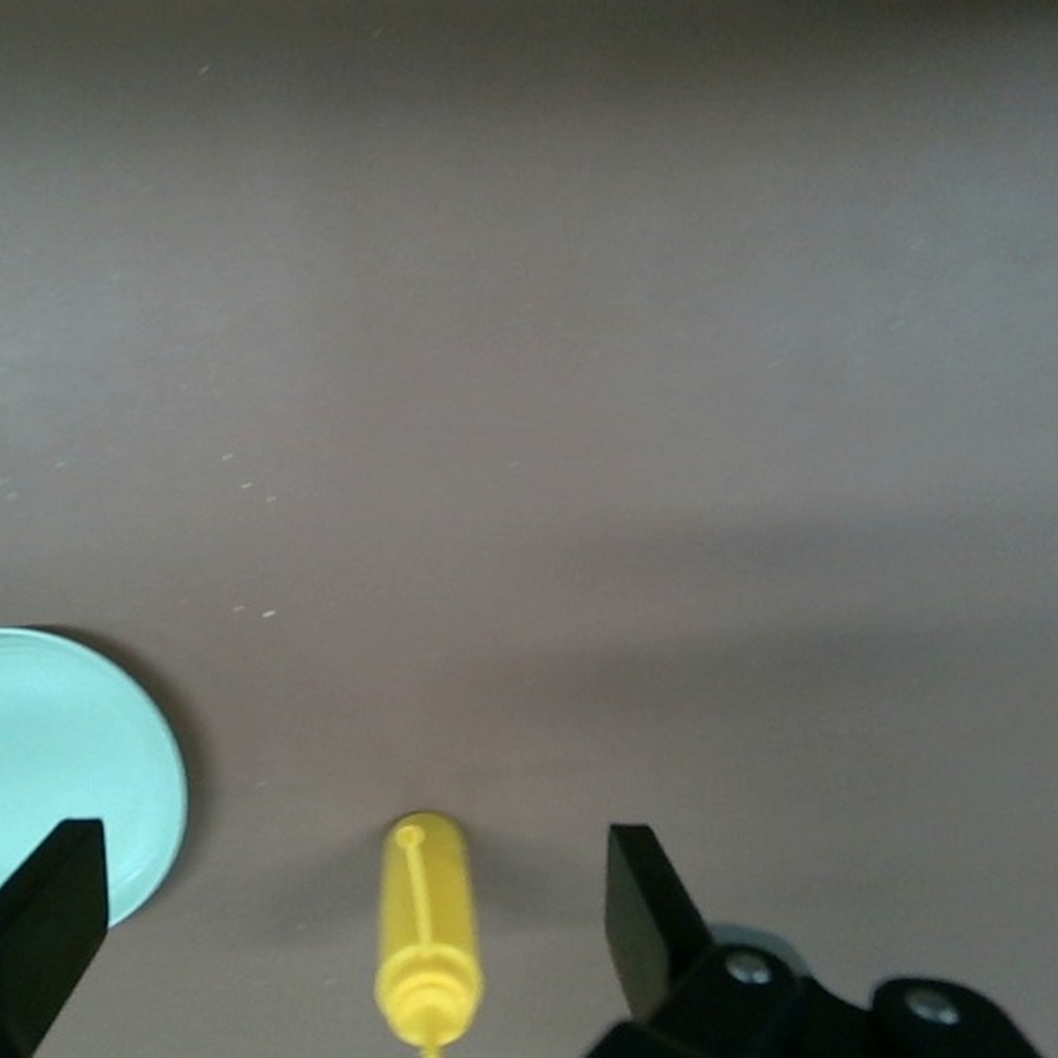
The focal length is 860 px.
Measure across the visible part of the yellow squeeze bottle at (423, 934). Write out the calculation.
Real size ≈ 4.9 cm
Edge pixels: (380, 934), (477, 934)
Size in pixels = 477 - 380 = 97 px
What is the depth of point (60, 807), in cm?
51.8
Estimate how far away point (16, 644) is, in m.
0.494
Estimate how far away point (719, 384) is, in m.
0.489
